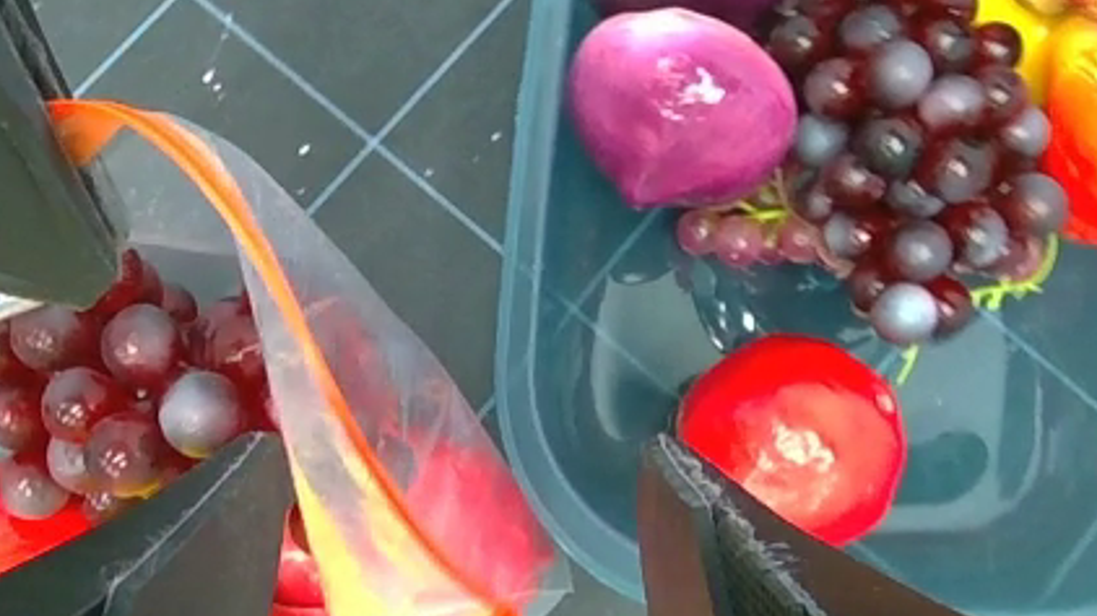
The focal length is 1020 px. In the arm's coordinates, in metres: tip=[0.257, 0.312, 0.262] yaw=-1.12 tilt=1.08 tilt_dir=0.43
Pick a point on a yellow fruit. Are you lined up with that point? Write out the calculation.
Yellow fruit: pixel (999, 6)
Going straight down, the gripper lands at: (448, 511)
Error right in the image ~ 0.187 m
Error up in the image ~ 0.168 m
Image right, in the arm's axes = (cos(yaw), sin(yaw)) = (cos(-1.12), sin(-1.12)) = (0.436, -0.900)
Image up, in the arm's axes = (-sin(yaw), cos(yaw)) = (0.900, 0.436)
Move = error right * image right + error up * image up = 0.187 * (0.436, -0.900) + 0.168 * (0.900, 0.436) = (0.233, -0.095) m
Goal = tip + move = (0.257, 0.312) + (0.233, -0.095) = (0.490, 0.217) m
Length of the move = sqrt(0.233**2 + (-0.095)**2) = 0.252 m
Lined up (within 0.02 m)? 0.252 >= 0.02, so no
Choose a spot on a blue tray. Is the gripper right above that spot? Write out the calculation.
Blue tray: pixel (1080, 502)
Going straight down, the gripper lands at: (448, 511)
Error right in the image ~ 0.250 m
Error up in the image ~ 0.004 m
Image right, in the arm's axes = (cos(yaw), sin(yaw)) = (cos(-1.12), sin(-1.12)) = (0.436, -0.900)
Image up, in the arm's axes = (-sin(yaw), cos(yaw)) = (0.900, 0.436)
Move = error right * image right + error up * image up = 0.250 * (0.436, -0.900) + 0.004 * (0.900, 0.436) = (0.113, -0.223) m
Goal = tip + move = (0.257, 0.312) + (0.113, -0.223) = (0.370, 0.089) m
Length of the move = sqrt(0.113**2 + (-0.223)**2) = 0.250 m
Lined up (within 0.02 m)? 0.250 >= 0.02, so no
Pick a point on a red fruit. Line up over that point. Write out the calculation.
Red fruit: pixel (791, 417)
Going straight down, the gripper lands at: (448, 511)
Error right in the image ~ 0.109 m
Error up in the image ~ 0.028 m
Image right, in the arm's axes = (cos(yaw), sin(yaw)) = (cos(-1.12), sin(-1.12)) = (0.436, -0.900)
Image up, in the arm's axes = (-sin(yaw), cos(yaw)) = (0.900, 0.436)
Move = error right * image right + error up * image up = 0.109 * (0.436, -0.900) + 0.028 * (0.900, 0.436) = (0.073, -0.086) m
Goal = tip + move = (0.257, 0.312) + (0.073, -0.086) = (0.330, 0.226) m
Length of the move = sqrt(0.073**2 + (-0.086)**2) = 0.113 m
Lined up already (within 0.02 m)? 0.113 >= 0.02, so no
